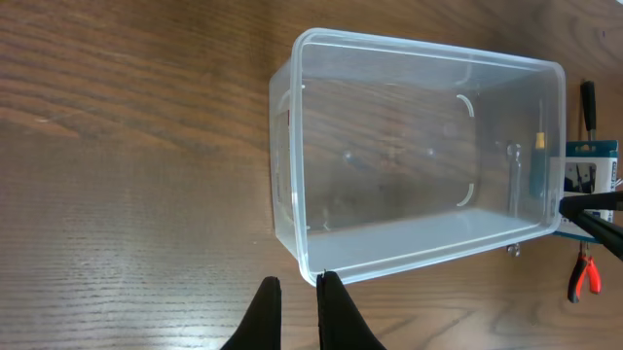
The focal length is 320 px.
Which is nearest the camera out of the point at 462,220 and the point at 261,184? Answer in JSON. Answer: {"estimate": "point at 261,184"}
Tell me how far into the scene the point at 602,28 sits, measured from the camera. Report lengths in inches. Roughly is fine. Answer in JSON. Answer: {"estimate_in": 21}
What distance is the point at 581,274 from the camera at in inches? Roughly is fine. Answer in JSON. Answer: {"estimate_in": 21}
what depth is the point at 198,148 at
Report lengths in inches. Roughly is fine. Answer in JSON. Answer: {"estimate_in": 11}
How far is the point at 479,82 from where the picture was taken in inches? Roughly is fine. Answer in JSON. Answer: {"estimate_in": 15}
